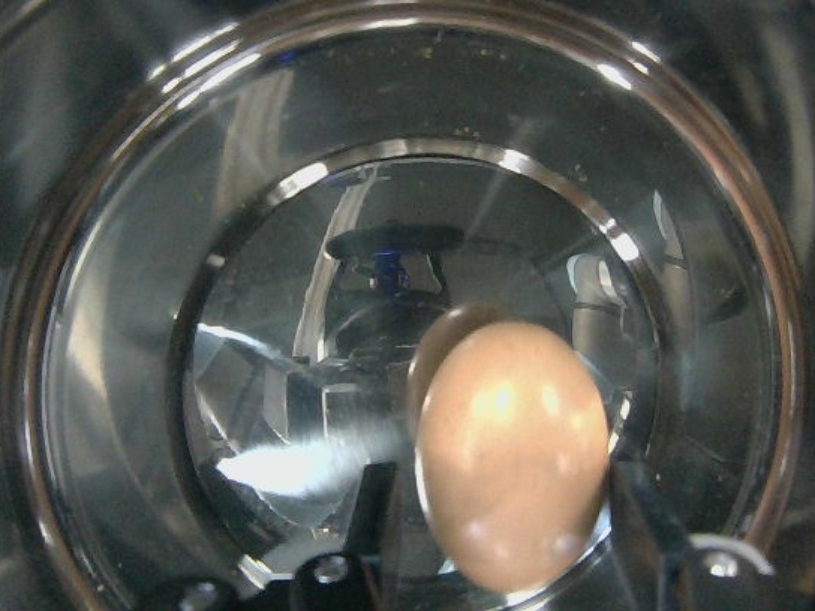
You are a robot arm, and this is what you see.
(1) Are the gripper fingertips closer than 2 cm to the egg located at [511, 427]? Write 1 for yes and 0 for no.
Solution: 0
